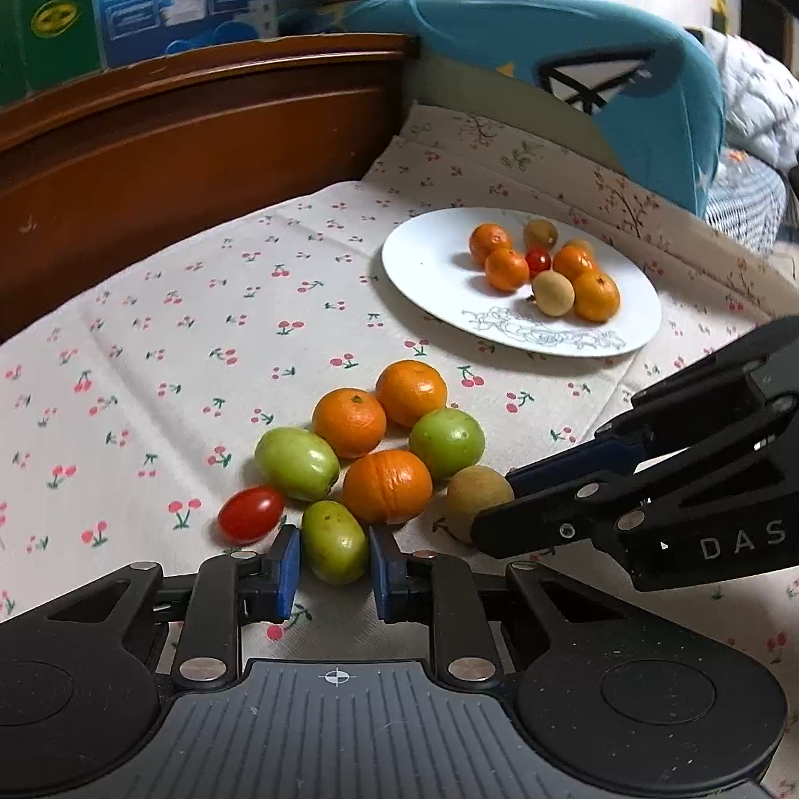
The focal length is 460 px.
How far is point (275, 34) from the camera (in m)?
0.417
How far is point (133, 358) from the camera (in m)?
0.249
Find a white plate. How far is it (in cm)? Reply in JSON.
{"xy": [428, 262], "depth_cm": 30.2}
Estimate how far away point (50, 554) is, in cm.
16.8
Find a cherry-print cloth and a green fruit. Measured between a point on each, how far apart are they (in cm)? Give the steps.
Cherry-print cloth: at (96, 445), depth ~ 20.8 cm
Green fruit: at (294, 459), depth ~ 17.4 cm
Gap across the image ~ 10.5 cm
Depth gap = 20.8 - 17.4 = 3.4 cm
Straight-line distance = sqrt(gap across the image**2 + depth gap**2) = sqrt(10.5**2 + 3.4**2) = 11.0 cm
